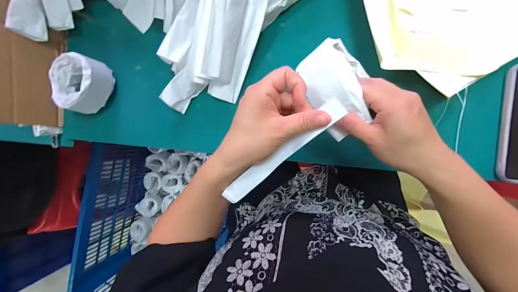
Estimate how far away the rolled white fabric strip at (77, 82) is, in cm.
39.7
